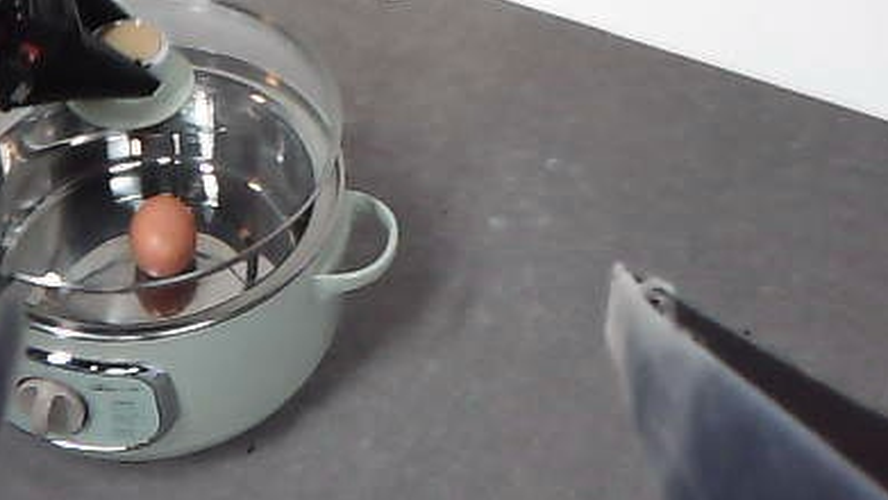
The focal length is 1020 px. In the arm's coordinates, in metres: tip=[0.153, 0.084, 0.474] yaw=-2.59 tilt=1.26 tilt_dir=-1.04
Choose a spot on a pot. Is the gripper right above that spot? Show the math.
Pot: pixel (153, 346)
Where the gripper would land: below the image
Offset right in the image ≈ -0.066 m
Offset up in the image ≈ 0.236 m
Image right, in the arm's axes = (cos(yaw), sin(yaw)) = (cos(-2.59), sin(-2.59)) = (-0.852, -0.524)
Image up, in the arm's axes = (-sin(yaw), cos(yaw)) = (0.524, -0.852)
Move = offset right × image right + offset up × image up = -0.066 × (-0.852, -0.524) + 0.236 × (0.524, -0.852) = (0.180, -0.166) m
Goal = tip + move = (0.153, 0.084) + (0.180, -0.166) = (0.333, -0.082) m
Distance to move = √(0.180² + (-0.166)²) = 0.245 m
Lined up (within 0.02 m)? 0.245 ≥ 0.02, so no
